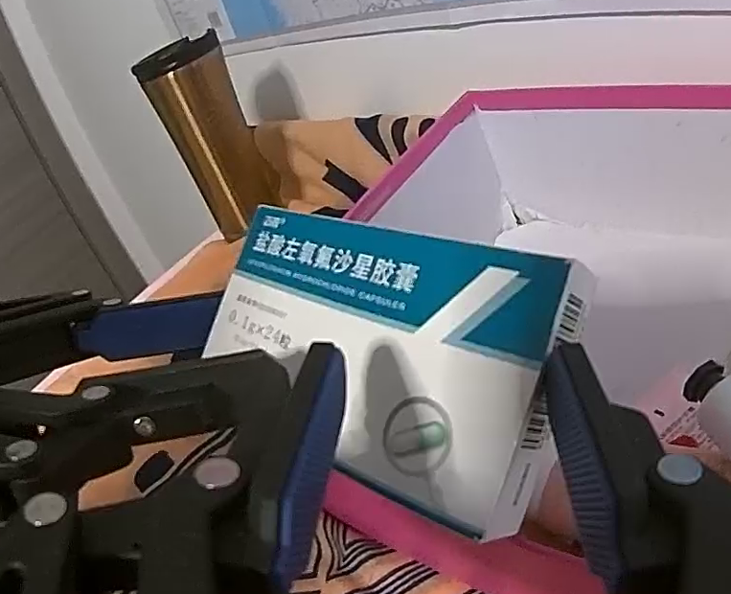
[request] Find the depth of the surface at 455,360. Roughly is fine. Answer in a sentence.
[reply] Seen from the camera, the surface at 455,360 lies at a depth of 5in.
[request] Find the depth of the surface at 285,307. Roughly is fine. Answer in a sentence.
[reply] Seen from the camera, the surface at 285,307 lies at a depth of 7in.
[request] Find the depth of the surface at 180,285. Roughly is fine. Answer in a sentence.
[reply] Seen from the camera, the surface at 180,285 lies at a depth of 21in.
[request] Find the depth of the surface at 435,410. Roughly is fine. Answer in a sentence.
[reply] Seen from the camera, the surface at 435,410 lies at a depth of 5in.
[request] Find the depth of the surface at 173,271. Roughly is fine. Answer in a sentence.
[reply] Seen from the camera, the surface at 173,271 lies at a depth of 22in.
